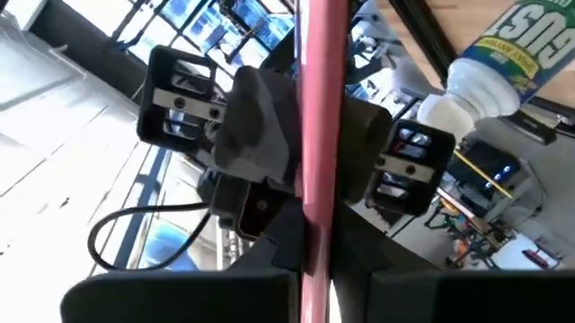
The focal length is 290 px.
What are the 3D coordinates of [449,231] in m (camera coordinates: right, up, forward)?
(1.947, -0.812, 3.520)

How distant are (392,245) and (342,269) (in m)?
0.020

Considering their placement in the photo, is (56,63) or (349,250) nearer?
(349,250)

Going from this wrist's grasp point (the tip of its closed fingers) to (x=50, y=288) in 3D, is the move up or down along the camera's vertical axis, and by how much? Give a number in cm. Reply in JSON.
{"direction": "down", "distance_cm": 74.9}

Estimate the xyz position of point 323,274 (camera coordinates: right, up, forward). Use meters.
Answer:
(0.010, -0.033, 0.087)

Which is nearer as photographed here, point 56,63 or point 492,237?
point 492,237

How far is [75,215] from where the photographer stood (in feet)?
7.579

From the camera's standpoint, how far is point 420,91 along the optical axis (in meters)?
3.559

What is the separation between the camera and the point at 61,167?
101.19 inches

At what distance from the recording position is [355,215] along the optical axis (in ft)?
0.287

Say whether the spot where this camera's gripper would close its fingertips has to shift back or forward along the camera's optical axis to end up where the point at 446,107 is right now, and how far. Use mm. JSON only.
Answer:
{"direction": "forward", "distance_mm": 132}

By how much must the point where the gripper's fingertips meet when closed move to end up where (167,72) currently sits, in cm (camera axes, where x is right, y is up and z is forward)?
(-8.3, 7.4, 6.4)

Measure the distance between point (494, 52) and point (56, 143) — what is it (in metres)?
3.443

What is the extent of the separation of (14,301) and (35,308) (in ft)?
0.349

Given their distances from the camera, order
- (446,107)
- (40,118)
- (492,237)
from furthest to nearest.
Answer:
1. (492,237)
2. (40,118)
3. (446,107)

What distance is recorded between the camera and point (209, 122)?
0.587 feet

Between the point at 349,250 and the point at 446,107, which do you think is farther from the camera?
the point at 446,107

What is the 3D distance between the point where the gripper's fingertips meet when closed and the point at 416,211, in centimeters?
9.6

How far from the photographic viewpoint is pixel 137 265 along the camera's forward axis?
155.5cm

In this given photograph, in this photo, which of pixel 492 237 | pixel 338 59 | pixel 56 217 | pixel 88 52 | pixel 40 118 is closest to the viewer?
pixel 338 59

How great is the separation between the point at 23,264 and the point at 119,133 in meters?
2.164

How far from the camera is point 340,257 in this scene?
0.083m

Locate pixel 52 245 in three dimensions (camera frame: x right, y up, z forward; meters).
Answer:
(-1.645, -0.562, 1.998)

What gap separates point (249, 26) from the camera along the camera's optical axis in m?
3.423

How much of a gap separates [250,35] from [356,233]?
3.776 metres

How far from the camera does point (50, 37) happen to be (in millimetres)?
3533

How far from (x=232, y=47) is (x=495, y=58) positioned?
3730mm
